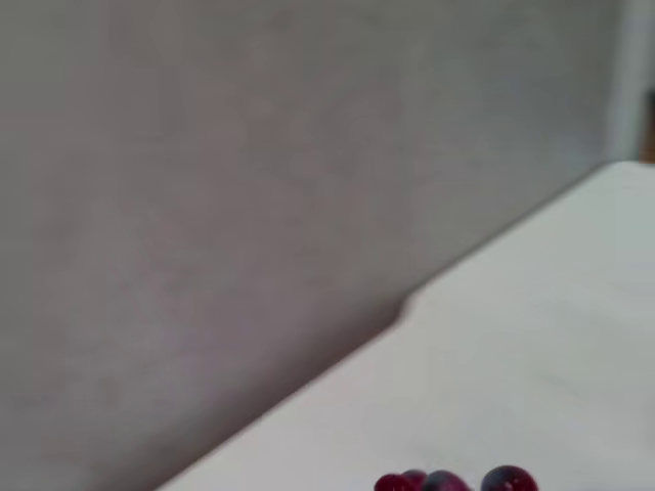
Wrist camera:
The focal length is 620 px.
**Tell me how far into the scene the spot at x=355, y=374 sits, measured from the camera. [centimetres] Leave out the unit.**
63.2

**what is distance of the spot at x=122, y=136 to the camera
[centimetres] Leave out the unit.**
43.0

**From the camera's point of view, is the spot at x=199, y=69 or the spot at x=151, y=373 farther away?**
spot at x=151, y=373

**distance camera the spot at x=578, y=355
[centimetres] Leave out the unit.**
60.7

**Depth of the spot at x=325, y=38 minus depth of the spot at x=44, y=42? [centimetres] Leave out the unit.**
12.0

